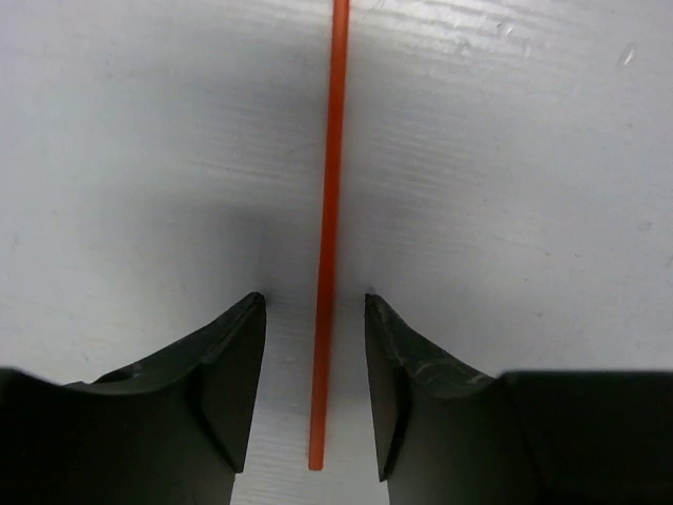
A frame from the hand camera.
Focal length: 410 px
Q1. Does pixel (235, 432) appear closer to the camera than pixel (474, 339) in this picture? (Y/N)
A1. Y

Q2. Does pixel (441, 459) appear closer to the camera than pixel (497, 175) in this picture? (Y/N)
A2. Y

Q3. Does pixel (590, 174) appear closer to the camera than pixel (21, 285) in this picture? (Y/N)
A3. Y

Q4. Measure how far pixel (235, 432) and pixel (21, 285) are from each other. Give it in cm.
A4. 10.4 centimetres

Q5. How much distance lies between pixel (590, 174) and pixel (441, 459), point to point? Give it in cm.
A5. 10.7 centimetres

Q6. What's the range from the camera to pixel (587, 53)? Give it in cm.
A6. 11.0 centimetres

